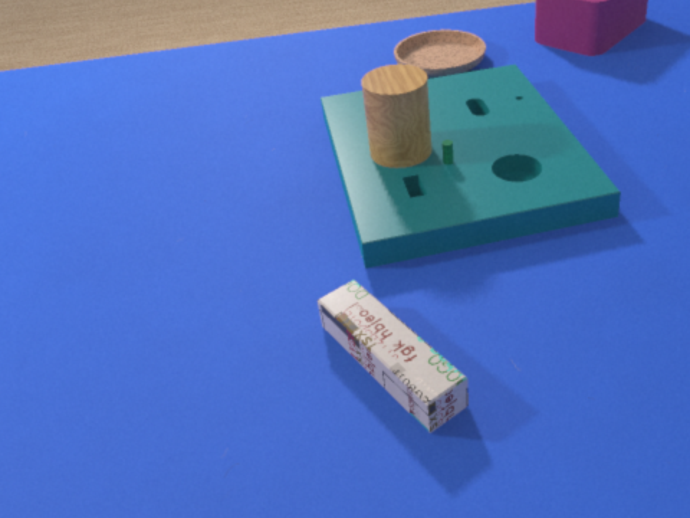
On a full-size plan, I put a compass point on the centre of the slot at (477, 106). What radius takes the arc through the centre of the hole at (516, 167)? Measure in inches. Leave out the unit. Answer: 2.7
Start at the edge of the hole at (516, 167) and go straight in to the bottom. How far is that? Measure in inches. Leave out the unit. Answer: 0.4
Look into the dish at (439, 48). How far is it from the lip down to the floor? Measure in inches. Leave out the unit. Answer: 0.3
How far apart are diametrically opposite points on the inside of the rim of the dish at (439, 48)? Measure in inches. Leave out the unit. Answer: 2.4
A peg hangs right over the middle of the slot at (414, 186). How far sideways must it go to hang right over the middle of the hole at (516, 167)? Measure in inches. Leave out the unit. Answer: 2.2
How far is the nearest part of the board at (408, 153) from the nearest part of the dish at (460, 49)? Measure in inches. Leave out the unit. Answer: 0.8
